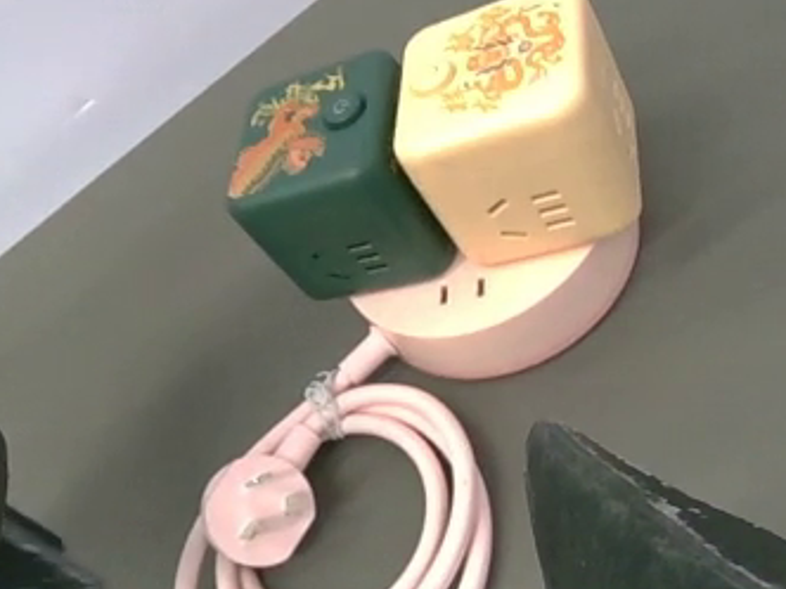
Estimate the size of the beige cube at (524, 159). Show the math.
Actual span: about 7.5 cm
Endpoints: (471, 13), (557, 248)
Span in the image = sqrt((557 - 471)^2 + (248 - 13)^2) = 250 px
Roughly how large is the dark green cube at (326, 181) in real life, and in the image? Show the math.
Actual span: about 7.4 cm
Endpoints: (296, 79), (360, 292)
Span in the image = sqrt((360 - 296)^2 + (292 - 79)^2) = 222 px
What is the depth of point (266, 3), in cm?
56.2
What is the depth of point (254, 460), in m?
0.31
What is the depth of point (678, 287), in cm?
29.4
